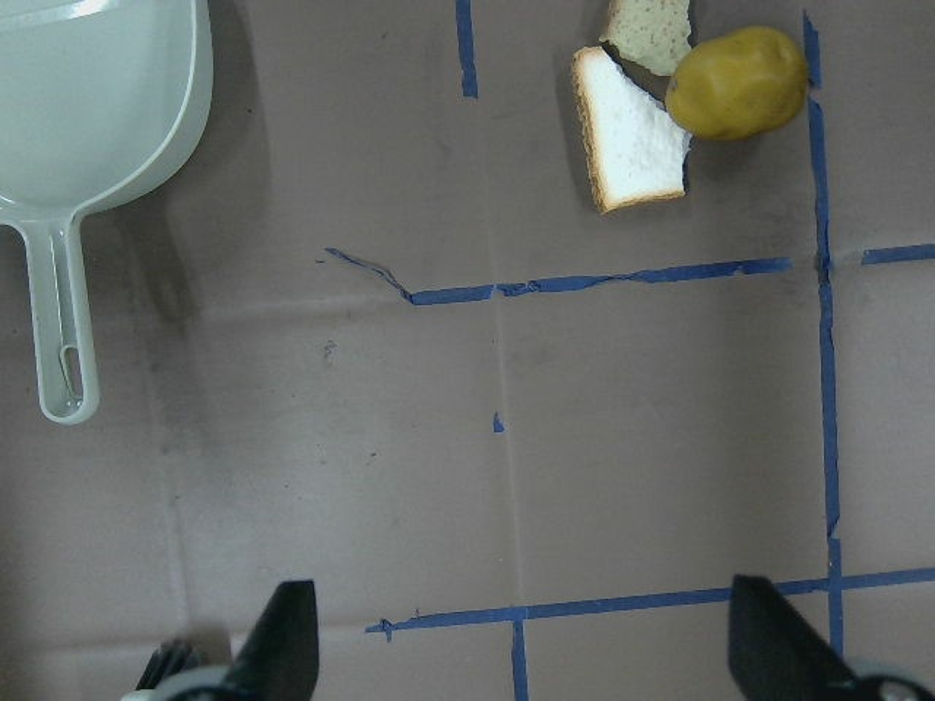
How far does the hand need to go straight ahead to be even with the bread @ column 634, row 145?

Around 31.6 cm forward.

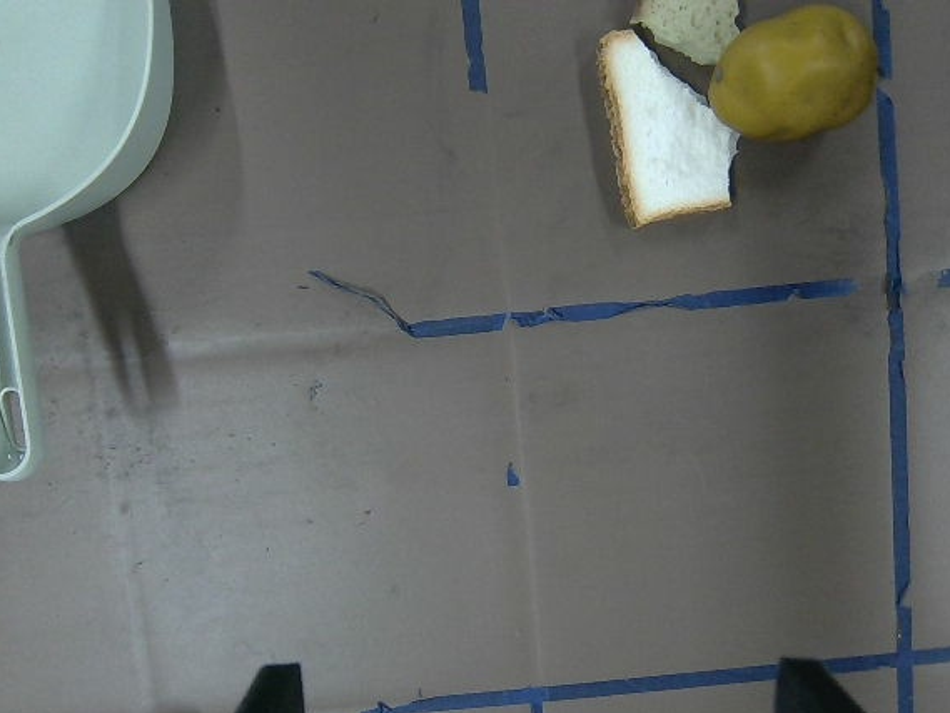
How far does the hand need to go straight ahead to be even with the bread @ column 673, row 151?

Around 30.3 cm forward.

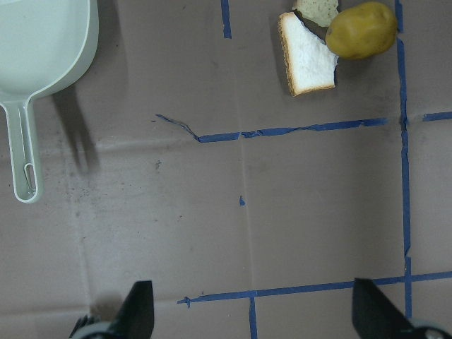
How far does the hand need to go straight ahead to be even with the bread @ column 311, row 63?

Around 30.2 cm forward.

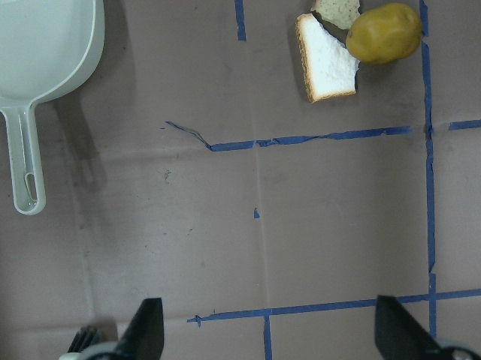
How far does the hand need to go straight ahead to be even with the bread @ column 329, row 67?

Around 30.2 cm forward.

